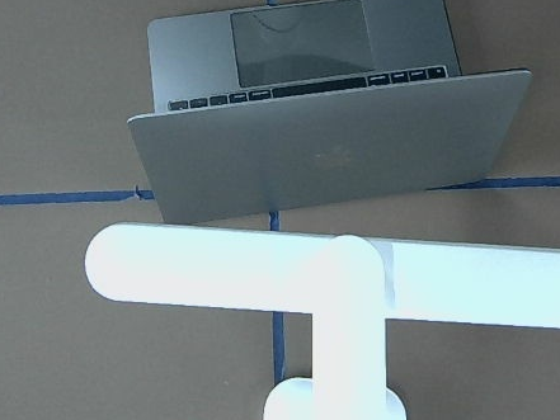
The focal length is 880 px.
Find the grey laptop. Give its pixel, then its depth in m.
(280, 109), 0.653 m
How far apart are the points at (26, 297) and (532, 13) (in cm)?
57.3
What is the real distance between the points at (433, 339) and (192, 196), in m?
0.250
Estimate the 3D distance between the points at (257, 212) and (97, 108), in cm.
19.1
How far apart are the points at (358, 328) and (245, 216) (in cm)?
38.7
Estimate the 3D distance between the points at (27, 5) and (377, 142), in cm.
42.1
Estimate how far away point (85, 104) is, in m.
0.863
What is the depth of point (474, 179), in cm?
84.2
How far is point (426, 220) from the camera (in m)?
0.831
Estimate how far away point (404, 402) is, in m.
0.754
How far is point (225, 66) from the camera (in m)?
0.878
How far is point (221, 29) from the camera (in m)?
0.889
